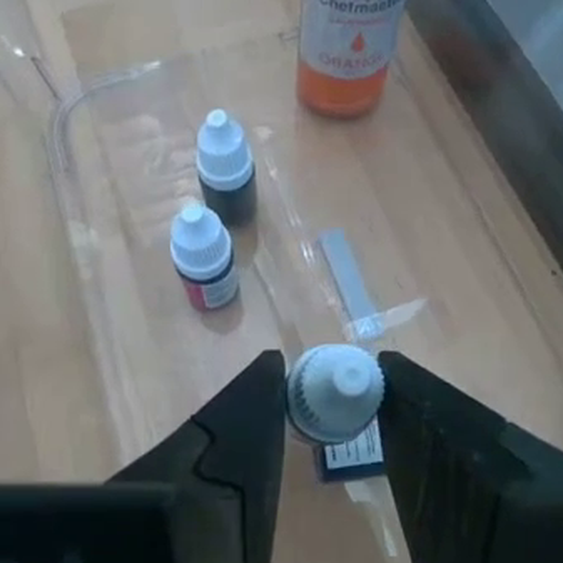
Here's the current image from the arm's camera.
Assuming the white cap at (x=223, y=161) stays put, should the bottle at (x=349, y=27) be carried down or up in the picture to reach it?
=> down
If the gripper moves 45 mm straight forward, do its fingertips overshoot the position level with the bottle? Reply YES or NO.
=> NO
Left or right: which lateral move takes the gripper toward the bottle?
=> right
